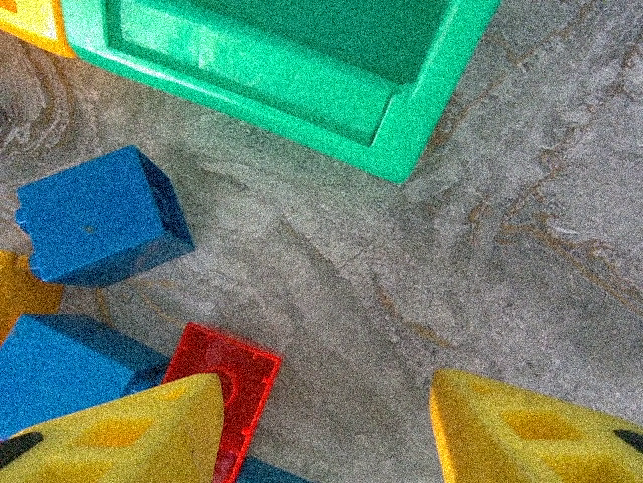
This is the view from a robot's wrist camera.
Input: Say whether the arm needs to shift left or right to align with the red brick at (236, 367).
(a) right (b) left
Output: b
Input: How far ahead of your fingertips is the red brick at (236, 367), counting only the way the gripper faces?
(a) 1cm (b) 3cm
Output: b
